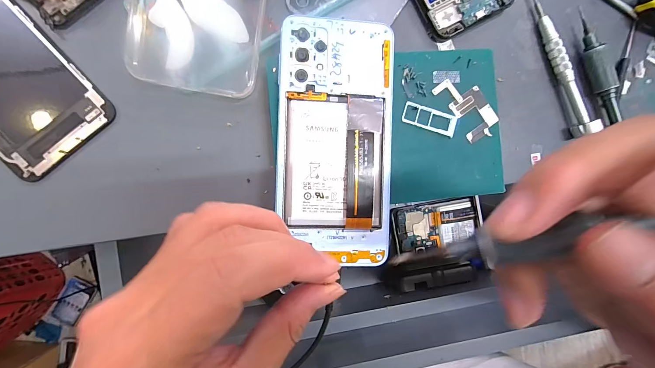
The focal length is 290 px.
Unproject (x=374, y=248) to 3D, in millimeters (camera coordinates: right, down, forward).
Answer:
(32, 44, 194)

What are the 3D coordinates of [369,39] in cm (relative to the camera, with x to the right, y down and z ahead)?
(2.8, -9.8, 19.5)

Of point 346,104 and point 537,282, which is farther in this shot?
point 346,104

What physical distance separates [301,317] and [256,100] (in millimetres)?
146

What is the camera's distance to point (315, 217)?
7.43 inches

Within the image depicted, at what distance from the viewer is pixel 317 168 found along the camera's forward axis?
0.622ft

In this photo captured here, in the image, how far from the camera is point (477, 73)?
0.701 ft

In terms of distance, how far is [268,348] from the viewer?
0.132m

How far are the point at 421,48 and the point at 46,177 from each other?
28.3 centimetres

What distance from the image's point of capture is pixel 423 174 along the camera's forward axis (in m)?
0.203

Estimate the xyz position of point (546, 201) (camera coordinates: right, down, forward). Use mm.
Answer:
(66, 5, 88)

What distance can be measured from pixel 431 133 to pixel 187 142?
0.174 metres

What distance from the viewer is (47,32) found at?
0.188 m

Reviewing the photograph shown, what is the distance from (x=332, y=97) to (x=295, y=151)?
0.144 feet

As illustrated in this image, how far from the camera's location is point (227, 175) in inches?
8.06

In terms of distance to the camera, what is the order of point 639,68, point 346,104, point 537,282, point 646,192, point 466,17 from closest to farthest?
point 646,192
point 537,282
point 346,104
point 466,17
point 639,68

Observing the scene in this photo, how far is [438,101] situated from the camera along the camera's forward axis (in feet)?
0.685

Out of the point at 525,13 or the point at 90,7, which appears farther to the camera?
the point at 525,13

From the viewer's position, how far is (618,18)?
25.0 centimetres

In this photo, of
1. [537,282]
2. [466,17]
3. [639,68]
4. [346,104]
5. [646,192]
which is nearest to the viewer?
[646,192]

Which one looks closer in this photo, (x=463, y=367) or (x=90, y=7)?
(x=90, y=7)

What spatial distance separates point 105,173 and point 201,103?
0.268 ft

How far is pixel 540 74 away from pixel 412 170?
0.142 m
